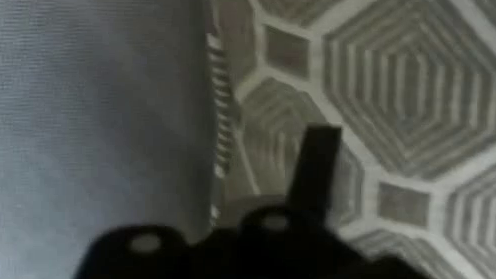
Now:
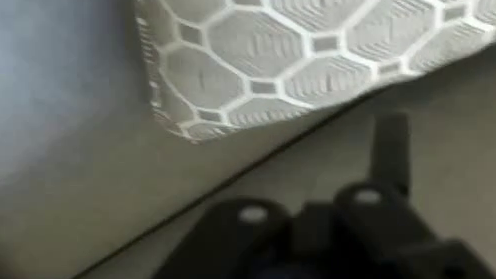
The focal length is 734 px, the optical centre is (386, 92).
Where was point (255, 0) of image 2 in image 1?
out of view
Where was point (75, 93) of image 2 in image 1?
out of view
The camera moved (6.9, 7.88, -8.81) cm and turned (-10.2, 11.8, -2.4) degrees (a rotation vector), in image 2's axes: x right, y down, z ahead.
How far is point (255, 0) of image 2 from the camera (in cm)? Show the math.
Match in image 1: out of view, so can't triangulate
Estimated depth: about 33.9 cm
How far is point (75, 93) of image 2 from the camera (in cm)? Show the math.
Match in image 1: out of view, so can't triangulate
Estimated depth: about 45.5 cm
